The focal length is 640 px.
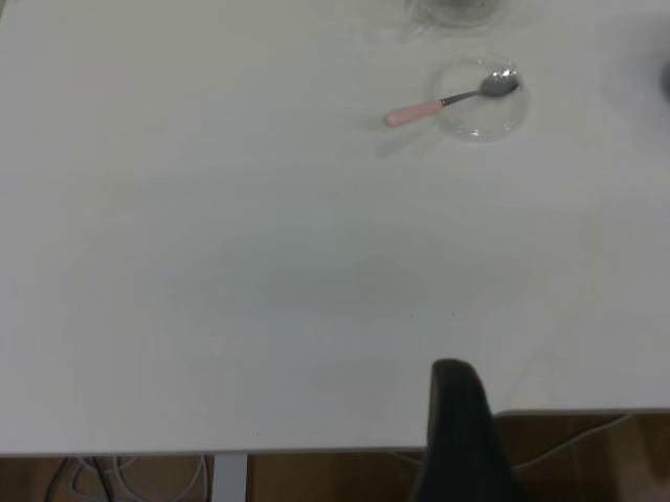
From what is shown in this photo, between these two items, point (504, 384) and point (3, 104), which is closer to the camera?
point (504, 384)

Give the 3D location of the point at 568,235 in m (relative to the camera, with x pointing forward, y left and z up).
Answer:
(0.513, -0.180, 0.018)

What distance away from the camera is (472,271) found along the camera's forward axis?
50.0 cm

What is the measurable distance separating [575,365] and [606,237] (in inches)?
4.39

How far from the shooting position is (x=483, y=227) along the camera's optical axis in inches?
20.34

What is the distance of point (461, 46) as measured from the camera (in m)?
0.60

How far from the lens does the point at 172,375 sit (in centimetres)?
46.7

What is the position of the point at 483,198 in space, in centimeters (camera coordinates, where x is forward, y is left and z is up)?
(52.9, -11.6, 5.0)

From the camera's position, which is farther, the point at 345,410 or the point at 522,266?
the point at 522,266

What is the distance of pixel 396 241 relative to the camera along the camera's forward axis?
51.2 cm

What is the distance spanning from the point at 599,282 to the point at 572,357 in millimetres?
66

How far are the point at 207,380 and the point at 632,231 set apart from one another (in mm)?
350

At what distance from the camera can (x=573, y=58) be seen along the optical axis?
59.1 cm

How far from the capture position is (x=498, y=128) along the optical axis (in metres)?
0.56

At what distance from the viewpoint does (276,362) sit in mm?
470

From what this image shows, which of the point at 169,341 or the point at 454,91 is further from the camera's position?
the point at 454,91

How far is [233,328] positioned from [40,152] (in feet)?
0.77

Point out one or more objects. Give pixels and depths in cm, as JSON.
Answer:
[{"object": "pink spoon", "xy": [445, 101], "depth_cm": 56.9}]
